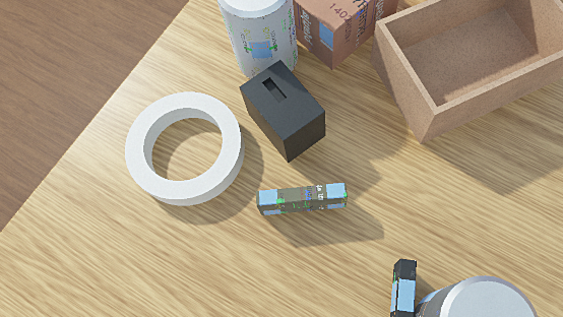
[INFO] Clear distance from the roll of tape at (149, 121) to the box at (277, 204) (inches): 1.4
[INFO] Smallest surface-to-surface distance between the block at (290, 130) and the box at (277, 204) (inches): 1.4
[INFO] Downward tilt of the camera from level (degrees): 70
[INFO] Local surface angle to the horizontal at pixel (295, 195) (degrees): 1
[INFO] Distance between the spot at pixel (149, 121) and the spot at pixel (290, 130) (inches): 5.8
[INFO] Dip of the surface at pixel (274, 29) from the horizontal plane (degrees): 90
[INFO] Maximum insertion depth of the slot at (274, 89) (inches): 0.3
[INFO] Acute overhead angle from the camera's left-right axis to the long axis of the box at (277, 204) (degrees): 4
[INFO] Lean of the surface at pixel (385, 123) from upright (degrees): 90
